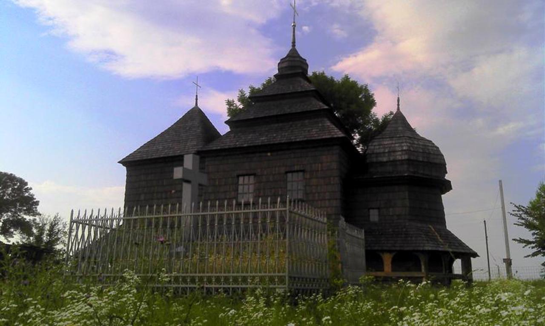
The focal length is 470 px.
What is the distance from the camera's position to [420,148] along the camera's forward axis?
19766 millimetres

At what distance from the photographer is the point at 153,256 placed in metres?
10.4

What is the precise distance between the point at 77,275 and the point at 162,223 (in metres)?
2.18

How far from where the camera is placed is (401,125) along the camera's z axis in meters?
21.2

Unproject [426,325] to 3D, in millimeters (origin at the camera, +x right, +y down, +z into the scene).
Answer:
(1566, 1652, 4801)

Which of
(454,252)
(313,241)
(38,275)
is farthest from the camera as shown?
(454,252)

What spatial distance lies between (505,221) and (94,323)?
32.2 meters

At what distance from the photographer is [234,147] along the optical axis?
760 inches

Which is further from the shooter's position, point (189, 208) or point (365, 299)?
point (189, 208)

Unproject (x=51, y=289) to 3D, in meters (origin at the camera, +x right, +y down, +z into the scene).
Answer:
(-3.13, 1.79, 6.69)

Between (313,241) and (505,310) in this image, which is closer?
(505,310)

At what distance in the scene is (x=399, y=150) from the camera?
19531 mm

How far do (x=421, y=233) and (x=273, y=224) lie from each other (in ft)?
19.7

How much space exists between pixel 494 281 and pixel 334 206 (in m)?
6.33

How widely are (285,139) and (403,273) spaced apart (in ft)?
22.2

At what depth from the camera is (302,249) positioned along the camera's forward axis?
9.63 m

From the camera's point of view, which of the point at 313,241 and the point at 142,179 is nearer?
the point at 313,241

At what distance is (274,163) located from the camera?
740 inches

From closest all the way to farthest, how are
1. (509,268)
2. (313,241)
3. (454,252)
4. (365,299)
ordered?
(365,299) → (313,241) → (454,252) → (509,268)

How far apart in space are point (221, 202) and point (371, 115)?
43.1 feet

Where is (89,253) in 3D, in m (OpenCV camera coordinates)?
(-4.28, 2.12, 11.03)

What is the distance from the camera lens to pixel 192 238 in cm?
993

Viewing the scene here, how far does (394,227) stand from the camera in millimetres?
18172
